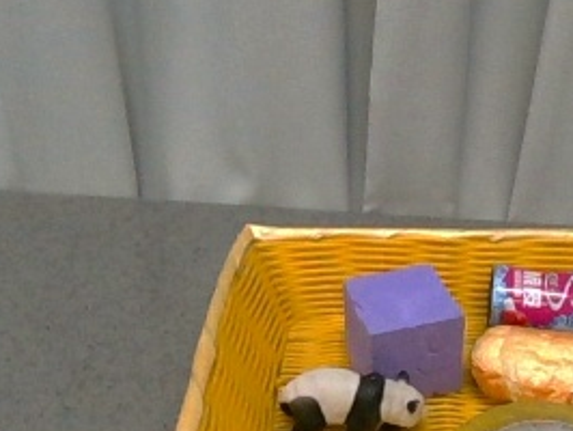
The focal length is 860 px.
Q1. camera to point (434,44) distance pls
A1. 656 millimeters.

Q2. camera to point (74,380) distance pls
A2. 551 millimeters.

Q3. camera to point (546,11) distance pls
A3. 632 millimeters.

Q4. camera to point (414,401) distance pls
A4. 461 millimeters.

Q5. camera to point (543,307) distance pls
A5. 530 millimeters.

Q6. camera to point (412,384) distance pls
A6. 499 millimeters.

